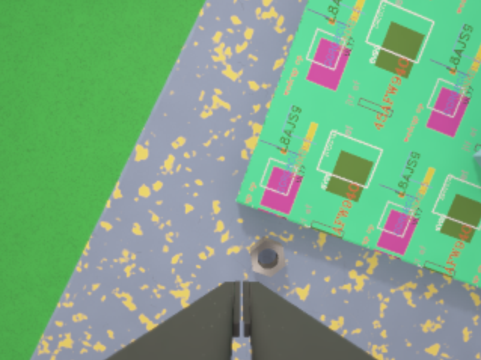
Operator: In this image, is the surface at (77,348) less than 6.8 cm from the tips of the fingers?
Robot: No
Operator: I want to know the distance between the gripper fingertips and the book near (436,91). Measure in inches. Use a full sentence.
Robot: From the end effector fingertips to the book near (436,91) it is 4.9 in.
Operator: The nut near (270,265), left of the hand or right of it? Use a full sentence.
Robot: To grasp the nut near (270,265), the jaws have to slide right.
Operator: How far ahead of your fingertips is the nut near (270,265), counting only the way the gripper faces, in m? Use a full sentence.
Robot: To be level with the nut near (270,265), the gripper must still advance 0.029 m.
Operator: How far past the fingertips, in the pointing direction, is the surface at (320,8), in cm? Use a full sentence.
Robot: The along-axis distance from the fingertips to the surface at (320,8) works out to 2.1 cm.
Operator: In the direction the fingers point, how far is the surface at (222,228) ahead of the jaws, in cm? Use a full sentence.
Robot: In the gripper's forward direction, the gap from the tips to the surface at (222,228) measures 3.2 cm.
